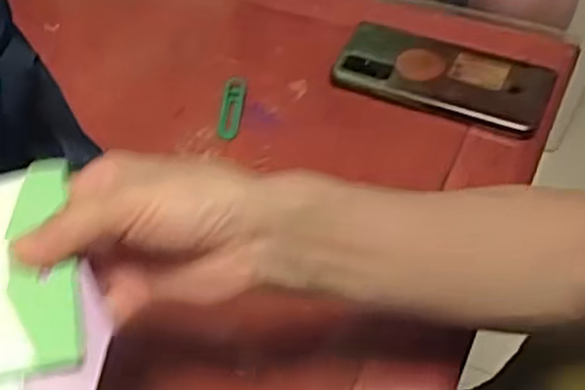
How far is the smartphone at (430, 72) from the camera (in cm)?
57.8
